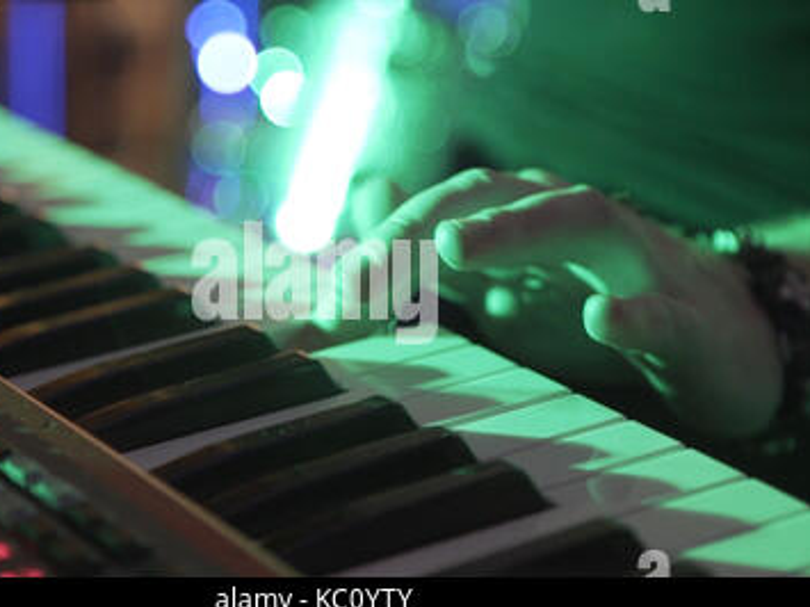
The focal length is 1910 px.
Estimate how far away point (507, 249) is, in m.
0.689
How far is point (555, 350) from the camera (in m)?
0.831
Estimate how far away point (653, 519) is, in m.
0.594
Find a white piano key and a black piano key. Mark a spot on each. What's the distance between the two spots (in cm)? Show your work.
White piano key: at (569, 510), depth: about 59.8 cm
Black piano key: at (409, 519), depth: about 58.5 cm
Gap across the image: about 5.1 cm
Depth gap = 59.8 - 58.5 = 1.3 cm
Distance = sqrt(gap across the image^2 + depth gap^2) = sqrt(5.1^2 + 1.3^2) = 5.3 cm
